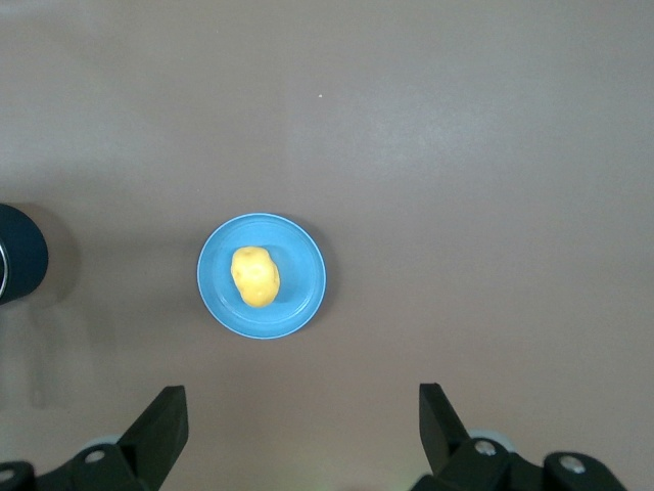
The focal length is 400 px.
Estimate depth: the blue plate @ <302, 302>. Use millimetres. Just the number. 618
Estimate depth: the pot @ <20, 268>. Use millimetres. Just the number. 574
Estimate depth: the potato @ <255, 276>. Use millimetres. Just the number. 563
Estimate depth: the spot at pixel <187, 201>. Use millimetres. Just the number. 608
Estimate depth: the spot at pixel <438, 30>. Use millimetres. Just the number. 550
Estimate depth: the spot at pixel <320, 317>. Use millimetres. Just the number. 631
